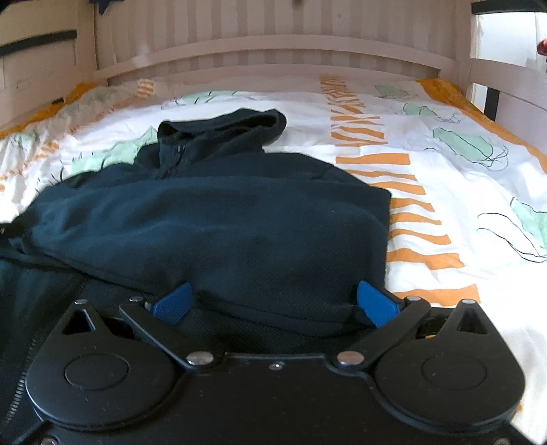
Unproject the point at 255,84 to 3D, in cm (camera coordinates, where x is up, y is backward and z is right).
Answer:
(50.5, -82.0, -7.5)

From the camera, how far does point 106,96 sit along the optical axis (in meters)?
0.880

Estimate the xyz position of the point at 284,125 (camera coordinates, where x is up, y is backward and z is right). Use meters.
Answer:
(0.154, -0.377, 0.012)

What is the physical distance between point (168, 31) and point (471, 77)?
139.4 centimetres

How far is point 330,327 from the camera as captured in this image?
0.388 feet

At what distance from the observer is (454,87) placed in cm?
72.4

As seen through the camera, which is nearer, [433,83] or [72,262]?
[72,262]

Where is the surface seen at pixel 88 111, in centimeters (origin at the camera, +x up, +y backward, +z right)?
(44.8, -73.5, -75.2)

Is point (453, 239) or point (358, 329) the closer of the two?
point (358, 329)

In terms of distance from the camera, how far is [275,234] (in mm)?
170

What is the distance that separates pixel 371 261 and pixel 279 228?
66 mm

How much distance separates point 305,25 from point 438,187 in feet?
3.310

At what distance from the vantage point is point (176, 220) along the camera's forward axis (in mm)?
188

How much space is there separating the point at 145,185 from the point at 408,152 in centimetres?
31.5

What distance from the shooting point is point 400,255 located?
170 mm

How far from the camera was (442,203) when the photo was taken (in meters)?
0.223

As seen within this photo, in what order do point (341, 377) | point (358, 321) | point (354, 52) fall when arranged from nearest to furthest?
1. point (341, 377)
2. point (358, 321)
3. point (354, 52)

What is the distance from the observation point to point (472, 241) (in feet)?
0.572

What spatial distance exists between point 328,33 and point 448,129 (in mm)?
761

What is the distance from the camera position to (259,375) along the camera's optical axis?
0.173 feet

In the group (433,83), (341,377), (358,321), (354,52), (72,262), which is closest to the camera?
(341,377)

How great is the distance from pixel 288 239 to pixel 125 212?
0.478 ft
